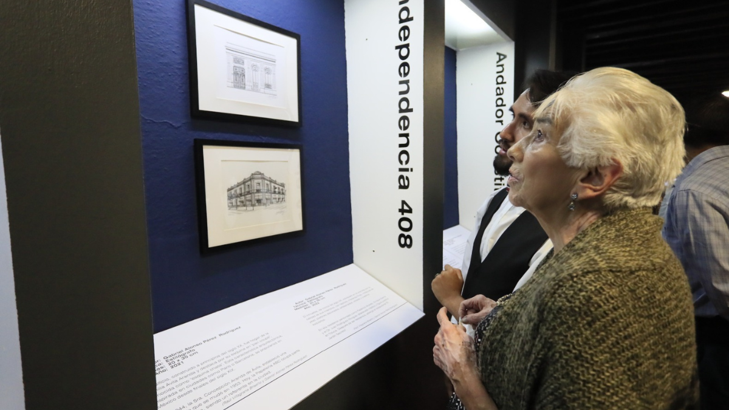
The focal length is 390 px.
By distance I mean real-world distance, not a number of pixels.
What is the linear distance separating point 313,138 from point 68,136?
1450 millimetres

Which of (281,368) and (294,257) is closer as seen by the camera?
(281,368)

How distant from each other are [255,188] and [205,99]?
420 millimetres

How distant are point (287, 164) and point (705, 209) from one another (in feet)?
6.25

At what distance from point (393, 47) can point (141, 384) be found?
1.83 metres

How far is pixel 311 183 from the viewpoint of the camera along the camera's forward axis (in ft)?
6.78

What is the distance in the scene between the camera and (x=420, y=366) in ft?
7.09

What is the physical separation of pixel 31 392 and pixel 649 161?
4.03ft

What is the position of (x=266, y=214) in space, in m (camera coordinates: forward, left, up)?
(1.80, 0.46, -0.05)

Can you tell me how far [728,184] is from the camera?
1734 mm

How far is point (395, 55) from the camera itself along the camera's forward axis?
2.03 m

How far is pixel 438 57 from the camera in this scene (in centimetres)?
204

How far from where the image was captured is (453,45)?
345cm

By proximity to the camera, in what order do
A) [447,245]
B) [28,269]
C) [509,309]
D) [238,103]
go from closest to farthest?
1. [28,269]
2. [509,309]
3. [238,103]
4. [447,245]

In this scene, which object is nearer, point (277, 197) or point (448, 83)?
point (277, 197)

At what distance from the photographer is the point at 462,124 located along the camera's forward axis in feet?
11.9

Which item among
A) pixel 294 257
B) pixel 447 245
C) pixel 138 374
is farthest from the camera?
pixel 447 245

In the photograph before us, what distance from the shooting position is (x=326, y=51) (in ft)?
6.90

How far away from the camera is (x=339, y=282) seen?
83.0 inches

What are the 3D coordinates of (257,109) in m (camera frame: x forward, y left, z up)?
(1.73, 0.48, 0.43)

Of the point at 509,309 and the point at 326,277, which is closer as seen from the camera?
the point at 509,309

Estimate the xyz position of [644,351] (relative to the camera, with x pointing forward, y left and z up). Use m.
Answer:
(0.72, -0.52, -0.27)

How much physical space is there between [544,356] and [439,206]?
4.69 ft
